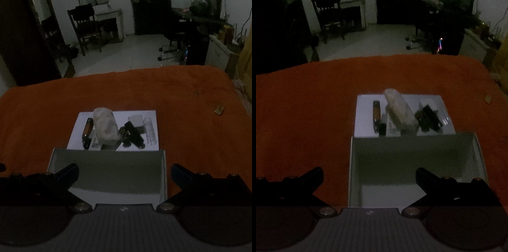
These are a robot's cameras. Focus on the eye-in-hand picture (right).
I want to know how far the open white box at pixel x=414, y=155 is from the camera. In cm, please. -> approximately 44.9 centimeters
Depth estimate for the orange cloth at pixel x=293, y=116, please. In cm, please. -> approximately 55.4 centimeters
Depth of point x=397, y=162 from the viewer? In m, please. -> approximately 0.445 meters
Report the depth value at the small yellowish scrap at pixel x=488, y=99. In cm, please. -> approximately 61.9 centimeters
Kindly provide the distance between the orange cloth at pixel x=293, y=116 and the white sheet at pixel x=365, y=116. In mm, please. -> approximately 332 millimeters
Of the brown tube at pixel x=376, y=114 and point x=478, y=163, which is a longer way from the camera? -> the brown tube at pixel x=376, y=114
